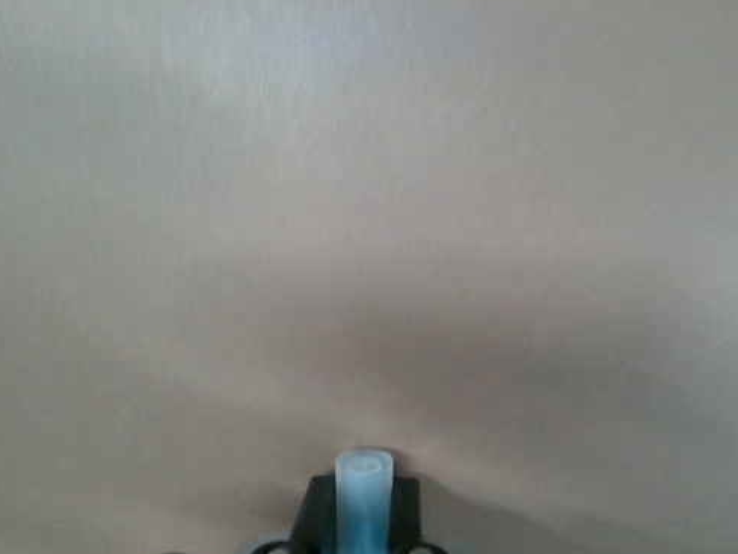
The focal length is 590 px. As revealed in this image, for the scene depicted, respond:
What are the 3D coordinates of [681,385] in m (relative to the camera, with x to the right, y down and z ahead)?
(0.084, 0.029, 0.150)

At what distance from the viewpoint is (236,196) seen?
0.522 ft

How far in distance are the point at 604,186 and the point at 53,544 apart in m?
0.189

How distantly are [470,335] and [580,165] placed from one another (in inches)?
2.07

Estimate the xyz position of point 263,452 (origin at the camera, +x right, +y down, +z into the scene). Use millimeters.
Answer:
(-30, 50, 166)

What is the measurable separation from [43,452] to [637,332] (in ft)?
0.566

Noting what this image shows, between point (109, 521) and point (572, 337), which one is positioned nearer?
point (572, 337)

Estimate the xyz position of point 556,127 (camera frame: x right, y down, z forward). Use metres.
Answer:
(0.048, -0.038, 0.147)

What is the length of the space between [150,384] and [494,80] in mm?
125

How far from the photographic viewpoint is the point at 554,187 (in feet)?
0.487

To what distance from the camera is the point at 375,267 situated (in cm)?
15.6

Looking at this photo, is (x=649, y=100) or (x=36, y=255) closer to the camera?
(x=649, y=100)

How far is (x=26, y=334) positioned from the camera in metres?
0.171

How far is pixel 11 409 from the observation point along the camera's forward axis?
0.571 ft

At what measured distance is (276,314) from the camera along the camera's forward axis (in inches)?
6.34

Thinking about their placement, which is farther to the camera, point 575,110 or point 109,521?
point 109,521

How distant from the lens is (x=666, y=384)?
0.150m

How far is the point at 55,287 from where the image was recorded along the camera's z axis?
6.62 inches

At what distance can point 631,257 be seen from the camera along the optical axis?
14.8 centimetres

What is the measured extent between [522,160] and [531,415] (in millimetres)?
68
